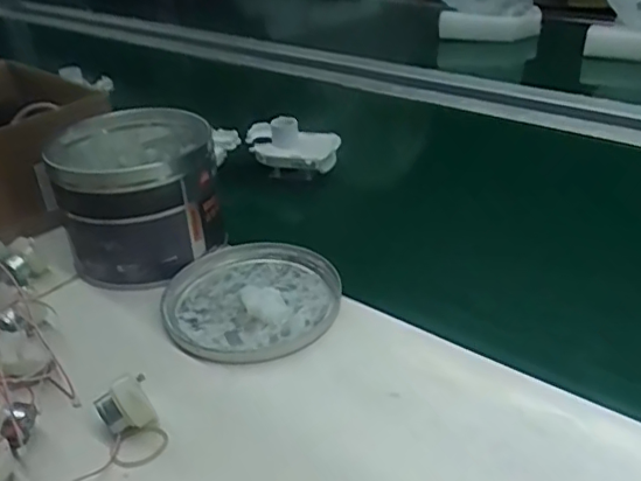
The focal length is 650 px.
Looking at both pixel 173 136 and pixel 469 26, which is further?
pixel 469 26

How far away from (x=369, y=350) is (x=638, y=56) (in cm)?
80.0

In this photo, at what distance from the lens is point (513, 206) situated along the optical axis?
3.230 feet

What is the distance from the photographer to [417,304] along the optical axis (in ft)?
3.374

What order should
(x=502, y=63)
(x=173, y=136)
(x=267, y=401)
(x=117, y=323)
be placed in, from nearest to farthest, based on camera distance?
1. (x=267, y=401)
2. (x=117, y=323)
3. (x=173, y=136)
4. (x=502, y=63)

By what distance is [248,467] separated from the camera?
37.1 cm

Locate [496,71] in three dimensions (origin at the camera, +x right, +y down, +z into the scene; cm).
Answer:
(31.2, -29.9, 115.1)

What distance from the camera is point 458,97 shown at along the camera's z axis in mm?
880

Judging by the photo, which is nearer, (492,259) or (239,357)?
(239,357)

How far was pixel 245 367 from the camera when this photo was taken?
16.93 inches

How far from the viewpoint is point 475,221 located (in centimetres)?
100.5

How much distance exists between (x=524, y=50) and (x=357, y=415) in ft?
3.046

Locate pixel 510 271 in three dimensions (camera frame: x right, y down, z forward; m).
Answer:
(0.304, 0.049, 1.036)

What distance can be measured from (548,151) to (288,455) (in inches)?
27.58

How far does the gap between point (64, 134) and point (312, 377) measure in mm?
285

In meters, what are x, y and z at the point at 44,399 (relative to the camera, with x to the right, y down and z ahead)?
(-0.174, 0.101, 0.410)

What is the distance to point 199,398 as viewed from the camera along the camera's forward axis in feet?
1.338

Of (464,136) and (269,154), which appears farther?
(464,136)

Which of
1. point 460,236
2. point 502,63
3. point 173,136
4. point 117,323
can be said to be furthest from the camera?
point 502,63

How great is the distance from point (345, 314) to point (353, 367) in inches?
2.15

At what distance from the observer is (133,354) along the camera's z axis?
46.2 centimetres

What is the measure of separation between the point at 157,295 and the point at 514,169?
0.627m

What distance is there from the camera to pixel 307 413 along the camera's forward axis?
0.394 m
